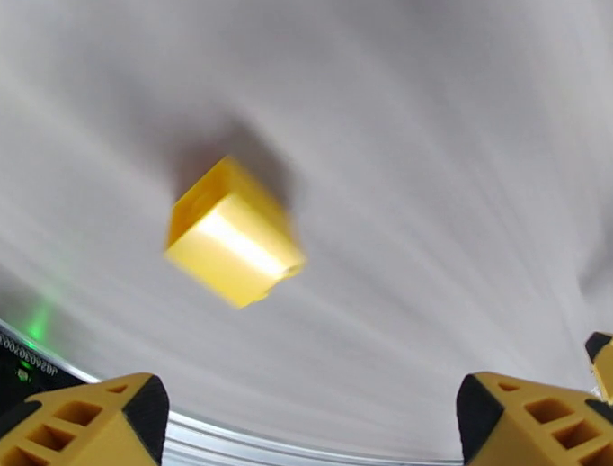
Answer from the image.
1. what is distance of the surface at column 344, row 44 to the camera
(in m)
approximately 0.124m
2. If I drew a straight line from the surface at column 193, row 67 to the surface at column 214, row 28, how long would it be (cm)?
approximately 1.6cm
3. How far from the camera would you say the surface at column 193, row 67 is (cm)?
approximately 11.7cm
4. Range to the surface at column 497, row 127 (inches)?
approximately 6.2in
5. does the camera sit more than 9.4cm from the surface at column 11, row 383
yes
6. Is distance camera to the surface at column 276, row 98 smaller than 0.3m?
yes
